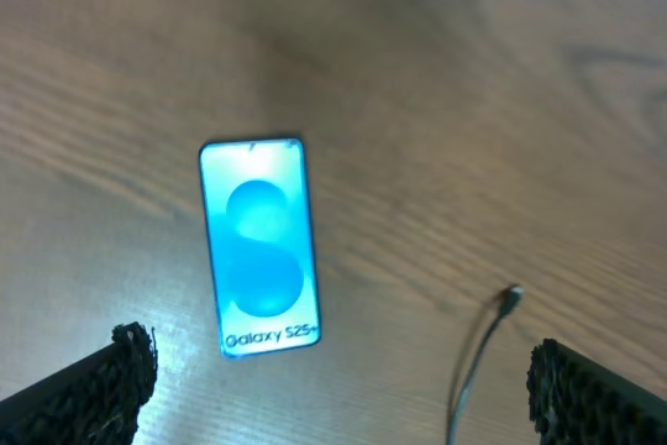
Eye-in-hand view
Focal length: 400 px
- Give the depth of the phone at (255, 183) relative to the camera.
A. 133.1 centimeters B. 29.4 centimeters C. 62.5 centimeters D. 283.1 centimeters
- B
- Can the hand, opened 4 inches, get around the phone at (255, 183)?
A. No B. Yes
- B
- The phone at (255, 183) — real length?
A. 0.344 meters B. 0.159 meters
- B
